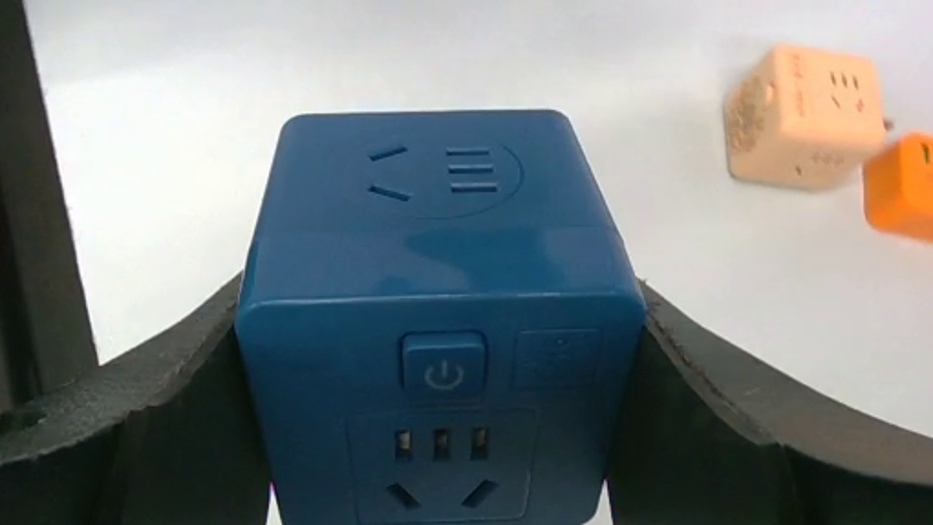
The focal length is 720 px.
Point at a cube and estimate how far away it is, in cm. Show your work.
Location: (439, 321)
Endpoints: (238, 328), (642, 318)
Size in the image = √((642 - 238)² + (328 - 318)²) = 404 px
Physical size ≈ 6.1 cm
Depth = focal length · physical size / size in the image = 720 · 6.1 / 404 = 10.9 cm
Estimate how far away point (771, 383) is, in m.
0.091
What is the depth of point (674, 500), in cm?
9.5
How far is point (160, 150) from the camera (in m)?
0.432
